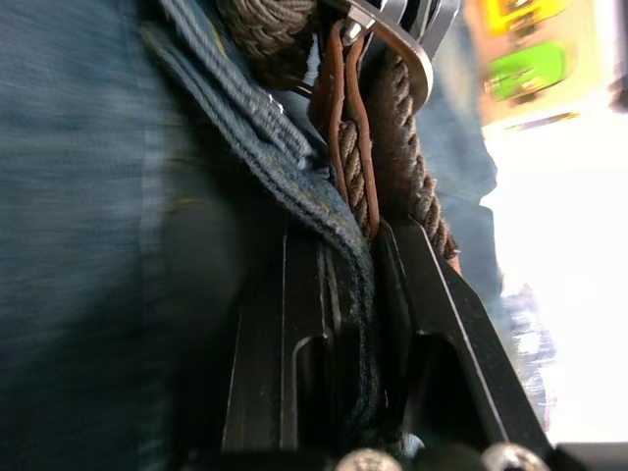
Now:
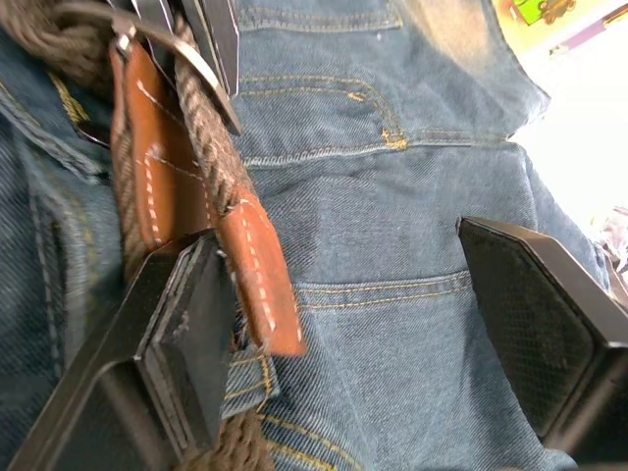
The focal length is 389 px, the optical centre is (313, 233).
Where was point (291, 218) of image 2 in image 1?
hidden
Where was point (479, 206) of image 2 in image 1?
hidden
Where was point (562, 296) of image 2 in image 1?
on the gripper
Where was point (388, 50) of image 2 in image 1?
hidden
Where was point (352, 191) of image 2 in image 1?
hidden
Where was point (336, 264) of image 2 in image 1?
hidden
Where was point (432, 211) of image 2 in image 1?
hidden
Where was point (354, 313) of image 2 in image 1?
hidden
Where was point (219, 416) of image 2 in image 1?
on the gripper
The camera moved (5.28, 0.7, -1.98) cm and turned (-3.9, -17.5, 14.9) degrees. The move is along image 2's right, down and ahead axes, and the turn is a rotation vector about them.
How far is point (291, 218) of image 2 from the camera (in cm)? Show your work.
Same point in image 1: hidden, so can't triangulate
Estimated depth ≈ 16.0 cm
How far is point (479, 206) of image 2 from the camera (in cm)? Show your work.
Same point in image 1: hidden, so can't triangulate
Estimated depth ≈ 24.0 cm
